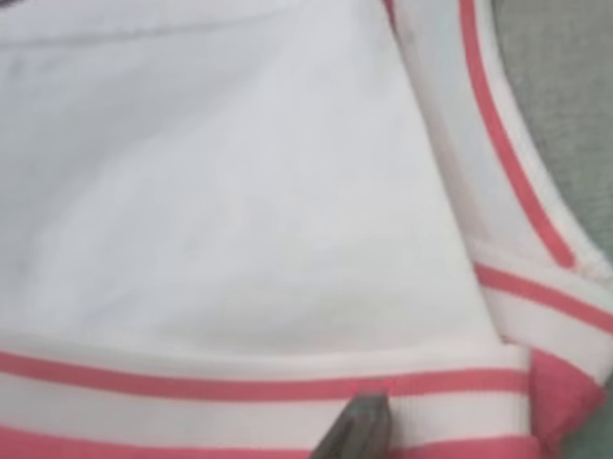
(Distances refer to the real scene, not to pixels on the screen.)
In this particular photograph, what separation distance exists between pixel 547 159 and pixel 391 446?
0.07 meters

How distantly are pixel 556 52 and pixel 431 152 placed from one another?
4.5cm

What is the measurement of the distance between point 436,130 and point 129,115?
0.212 ft

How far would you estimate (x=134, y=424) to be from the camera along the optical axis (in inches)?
4.70

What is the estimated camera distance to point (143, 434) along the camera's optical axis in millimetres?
118

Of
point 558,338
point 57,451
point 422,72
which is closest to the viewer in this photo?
point 558,338

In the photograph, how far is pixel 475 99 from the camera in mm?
137

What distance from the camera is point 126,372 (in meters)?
0.12

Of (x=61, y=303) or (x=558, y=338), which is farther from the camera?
(x=61, y=303)

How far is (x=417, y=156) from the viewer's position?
124mm

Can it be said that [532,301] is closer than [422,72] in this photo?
Yes

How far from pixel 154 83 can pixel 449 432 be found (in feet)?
0.33

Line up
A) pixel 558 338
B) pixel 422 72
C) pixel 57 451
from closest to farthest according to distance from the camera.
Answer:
1. pixel 558 338
2. pixel 57 451
3. pixel 422 72

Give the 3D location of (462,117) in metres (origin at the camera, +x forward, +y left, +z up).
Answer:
(0.135, -0.031, 0.023)

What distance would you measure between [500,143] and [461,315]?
41 millimetres

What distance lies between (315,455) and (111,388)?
0.05 meters

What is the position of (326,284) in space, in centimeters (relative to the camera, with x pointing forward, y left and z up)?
(11.7, -0.3, -0.9)

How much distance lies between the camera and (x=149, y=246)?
136 millimetres

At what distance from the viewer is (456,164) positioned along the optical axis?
12.8 centimetres

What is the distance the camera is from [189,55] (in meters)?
0.16

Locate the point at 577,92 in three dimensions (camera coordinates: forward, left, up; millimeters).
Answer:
(135, -57, 30)

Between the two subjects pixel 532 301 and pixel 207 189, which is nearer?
pixel 532 301

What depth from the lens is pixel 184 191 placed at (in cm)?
14.1
